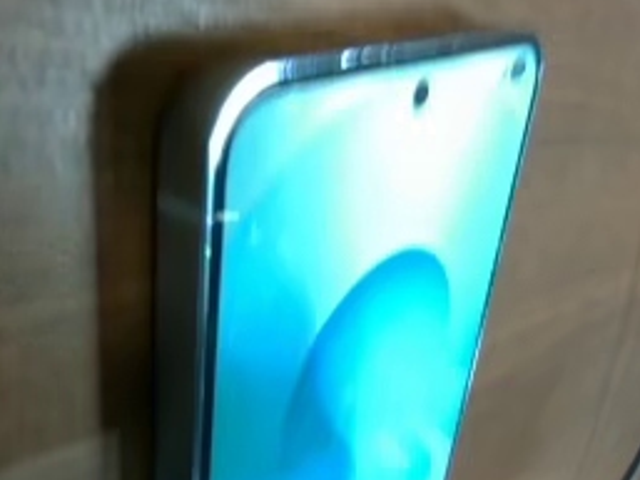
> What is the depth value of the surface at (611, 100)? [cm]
19.3 cm
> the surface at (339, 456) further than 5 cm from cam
yes
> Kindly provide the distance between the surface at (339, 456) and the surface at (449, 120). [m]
0.047 m
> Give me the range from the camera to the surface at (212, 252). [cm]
7.6 cm
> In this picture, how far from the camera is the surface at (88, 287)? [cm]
7.6 cm
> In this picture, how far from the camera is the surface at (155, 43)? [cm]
7.5 cm
